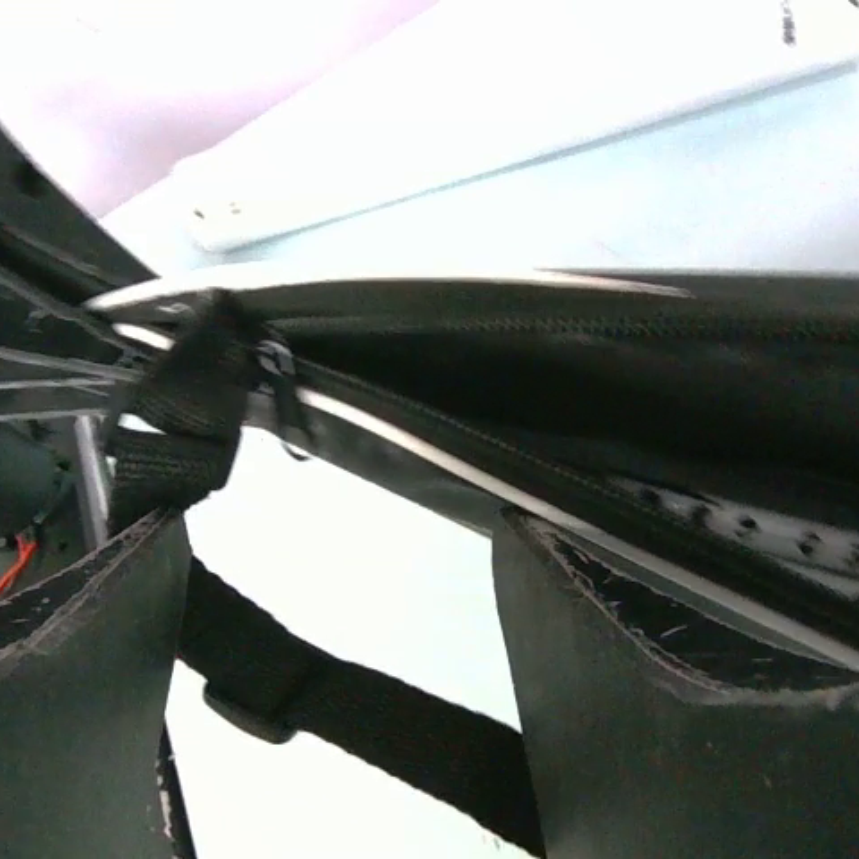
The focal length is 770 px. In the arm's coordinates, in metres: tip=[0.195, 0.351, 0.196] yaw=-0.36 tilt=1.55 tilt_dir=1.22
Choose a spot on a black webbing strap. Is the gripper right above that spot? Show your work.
Black webbing strap: pixel (283, 688)
Spot straight below the gripper: (535, 763)
Error right in the image ≈ -0.017 m
Error up in the image ≈ -0.026 m, ignoring height (the point only appears above the landing spot because of the viewpoint)
Image right, in the arm's axes = (cos(yaw), sin(yaw)) = (cos(-0.36), sin(-0.36)) = (0.936, -0.352)
Image up, in the arm's axes = (-sin(yaw), cos(yaw)) = (0.352, 0.936)
Move = error right · image right + error up · image up = -0.017 · (0.936, -0.352) + (-0.026) · (0.352, 0.936) = (-0.025, -0.018) m
New position = tip + move = (0.195, 0.351) + (-0.025, -0.018) = (0.170, 0.333) m
Distance to move = √((-0.025)² + (-0.018)²) = 0.031 m
Lined up (within 0.02 m)? 0.031 ≥ 0.02, so no
